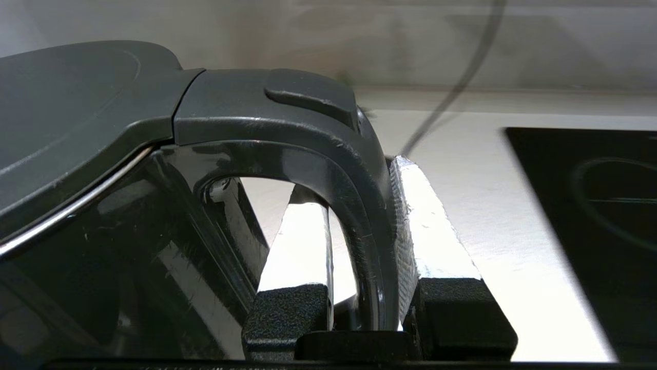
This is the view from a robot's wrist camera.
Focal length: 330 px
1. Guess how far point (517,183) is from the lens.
Approx. 530 mm
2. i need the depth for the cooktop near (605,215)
Approx. 476 mm
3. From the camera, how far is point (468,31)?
Approx. 567 mm
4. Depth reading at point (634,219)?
Approx. 471 mm
